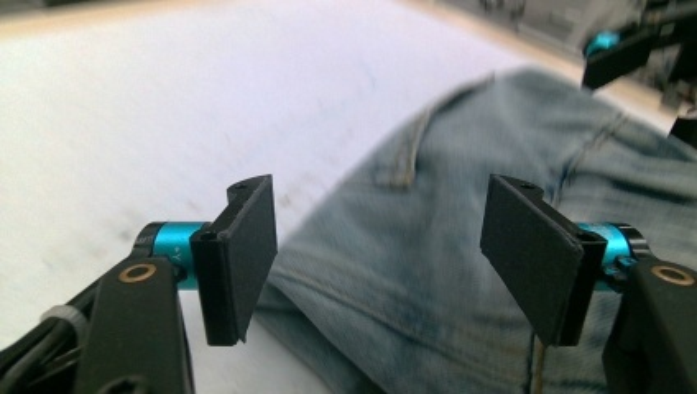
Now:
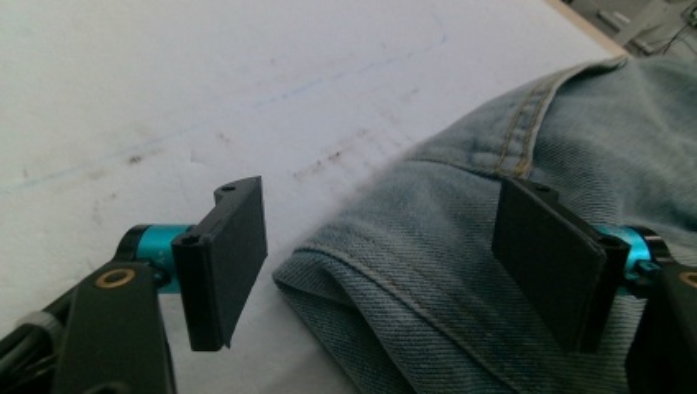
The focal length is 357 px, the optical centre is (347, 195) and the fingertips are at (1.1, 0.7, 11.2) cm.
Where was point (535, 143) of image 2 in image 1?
[416, 157]
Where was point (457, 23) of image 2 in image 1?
[383, 68]
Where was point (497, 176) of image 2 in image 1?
[391, 187]
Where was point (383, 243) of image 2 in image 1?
[321, 258]
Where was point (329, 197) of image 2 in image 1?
[283, 232]
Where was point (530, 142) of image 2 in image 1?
[412, 156]
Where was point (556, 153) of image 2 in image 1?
[433, 163]
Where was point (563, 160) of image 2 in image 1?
[437, 168]
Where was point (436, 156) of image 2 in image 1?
[350, 179]
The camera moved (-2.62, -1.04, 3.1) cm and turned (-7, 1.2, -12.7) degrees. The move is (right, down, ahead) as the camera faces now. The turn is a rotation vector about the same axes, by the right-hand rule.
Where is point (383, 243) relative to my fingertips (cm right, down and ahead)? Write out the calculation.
Same point in image 1: (321, 258)
Lens distortion: small
Without the rotation = (321, 258) rotated by (7, -1.2, 12.7) degrees = (306, 206)
Shift in x = 306 - 383 = -77 px
Pixels from centre = 306 - 347 = -41 px
Depth = (focal length × move right - pixels from centre × move ahead) / shift = (357 × (-2.62) - (-41) × 3.1) / (-77) = (-935.34 - (-127.1)) / (-77) = -808.24 / (-77) = 10.5 cm
Right of the camera = (x - centre x) × depth / focal length = (383 - 347) × 10.5 / 357 = 1.1 cm
Down from the camera = (y - centre y) × depth / focal length = (243 - 195) × 10.5 / 357 = 1.4 cm
Offset = (right, down, depth) - fingertips = (1.1, 1.4, 10.5) - (1.1, 0.7, 11.2) = (0.0, 0.7, -0.7) cm
Is that point where the fingertips would close? yes
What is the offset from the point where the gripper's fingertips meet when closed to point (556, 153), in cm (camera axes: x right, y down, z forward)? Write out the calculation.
Same point in image 1: (433, 163)
Lens distortion: small
Without the rotation = (433, 163) rotated by (7, -1.2, 12.7) degrees = (436, 138)
Shift in x = 436 - 556 = -120 px
Pixels from centre = 436 - 347 = 89 px
Depth = (focal length × move right - pixels from centre × move ahead) / shift = (357 × (-2.62) - 89 × 3.1) / (-120) = (-935.34 - 275.9) / (-120) = -1211.24 / (-120) = 10.1 cm
Right of the camera = (x - centre x) × depth / focal length = (556 - 347) × 10.1 / 357 = 5.9 cm
Down from the camera = (y - centre y) × depth / focal length = (153 - 195) × 10.1 / 357 = -1.2 cm
Offset = (right, down, depth) - fingertips = (5.9, -1.2, 10.1) - (1.1, 0.7, 11.2) = (4.8, -1.9, -1.1) cm
Is that point where the fingertips would close? no
